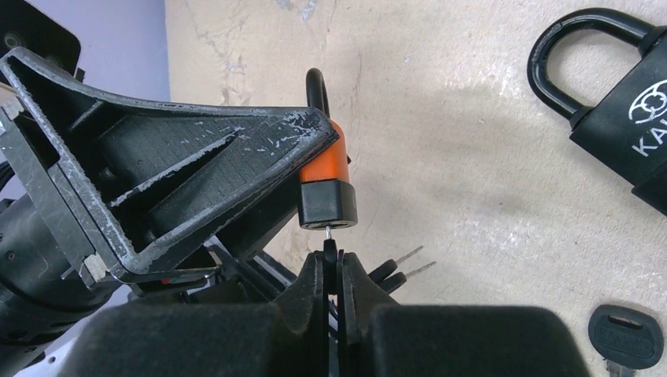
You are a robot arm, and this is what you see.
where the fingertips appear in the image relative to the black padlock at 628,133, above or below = below
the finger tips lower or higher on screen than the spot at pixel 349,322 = higher
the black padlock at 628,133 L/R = right
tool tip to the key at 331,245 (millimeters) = 14
